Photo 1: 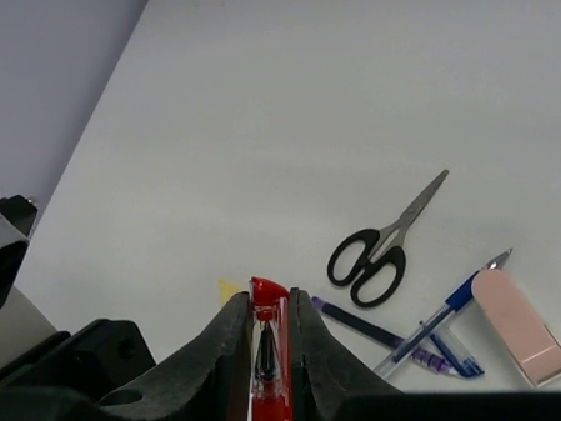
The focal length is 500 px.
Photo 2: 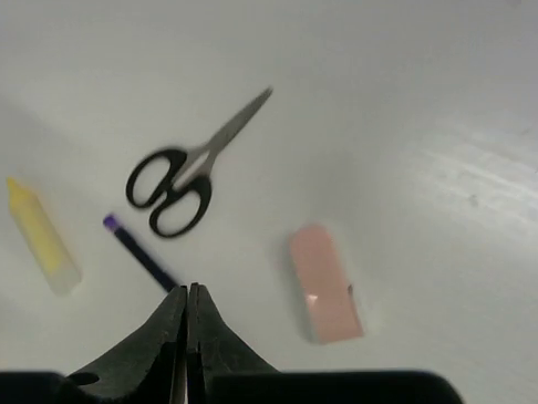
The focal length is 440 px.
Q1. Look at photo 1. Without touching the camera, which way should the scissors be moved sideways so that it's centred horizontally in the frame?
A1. Left

